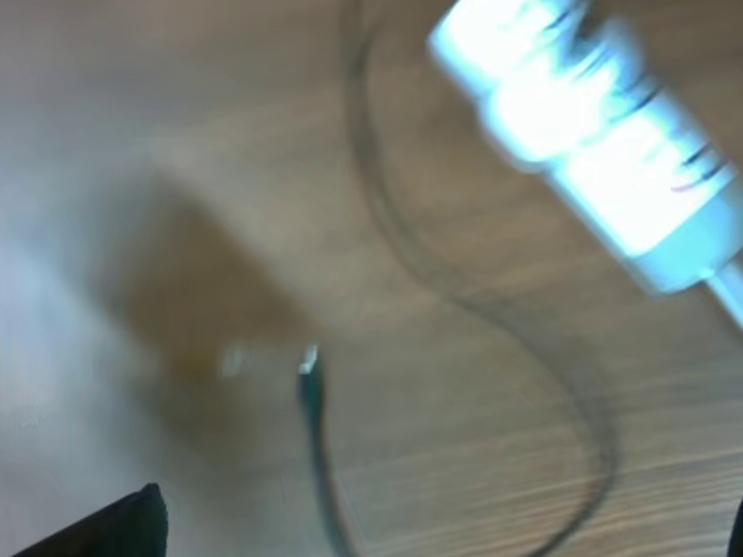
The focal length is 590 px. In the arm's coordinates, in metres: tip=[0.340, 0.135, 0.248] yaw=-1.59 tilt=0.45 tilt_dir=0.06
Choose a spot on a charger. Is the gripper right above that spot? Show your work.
Charger: at (584, 120)
Going straight down, the gripper lands at: (466, 375)
Gap right in the image: about 0.060 m
Gap up in the image: about 0.136 m
Image right, in the arm's axes = (cos(yaw), sin(yaw)) = (cos(-1.59), sin(-1.59)) = (-0.019, -1.000)
Image up, in the arm's axes = (-sin(yaw), cos(yaw)) = (1.000, -0.019)
Move = gap right * image right + gap up * image up = 0.060 * (-0.019, -1.000) + 0.136 * (1.000, -0.019) = (0.135, -0.063) m
Target = tip + move = (0.340, 0.135) + (0.135, -0.063) = (0.475, 0.072) m
Length of the move = sqrt(0.135^2 + (-0.063)^2) = 0.149 m
Lined up (within 0.02 m)? 0.149 >= 0.02, so no
